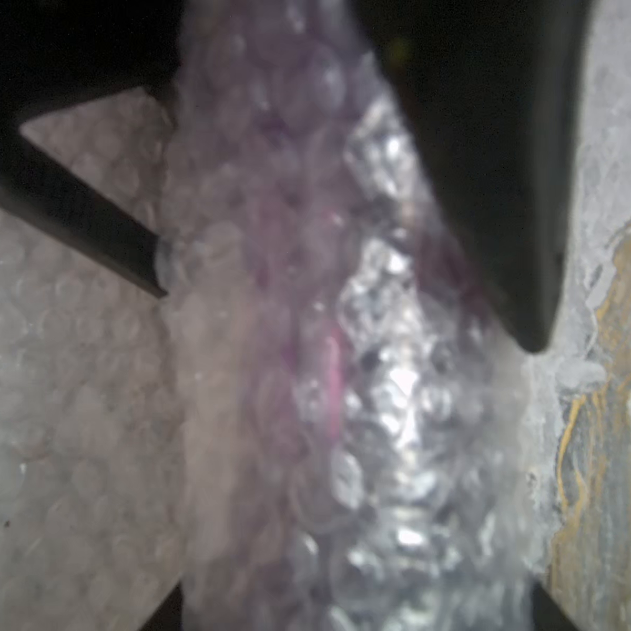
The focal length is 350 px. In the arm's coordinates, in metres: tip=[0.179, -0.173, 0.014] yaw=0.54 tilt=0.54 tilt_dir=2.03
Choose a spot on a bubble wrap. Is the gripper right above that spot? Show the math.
Bubble wrap: at (22, 454)
Where the gripper would land: (355, 516)
Gap right in the image ~ -0.089 m
Gap up in the image ~ 0.018 m
Image right, in the arm's axes = (cos(yaw), sin(yaw)) = (cos(0.54), sin(0.54)) = (0.858, 0.514)
Image up, in the arm's axes = (-sin(yaw), cos(yaw)) = (-0.514, 0.858)
Move = gap right * image right + gap up * image up = -0.089 * (0.858, 0.514) + 0.018 * (-0.514, 0.858) = (-0.086, -0.030) m
New position = tip + move = (0.179, -0.173) + (-0.086, -0.030) = (0.093, -0.203) m
Length of the move = sqrt((-0.086)**2 + (-0.030)**2) = 0.091 m
Lined up (within 0.02 m)? 0.091 >= 0.02, so no
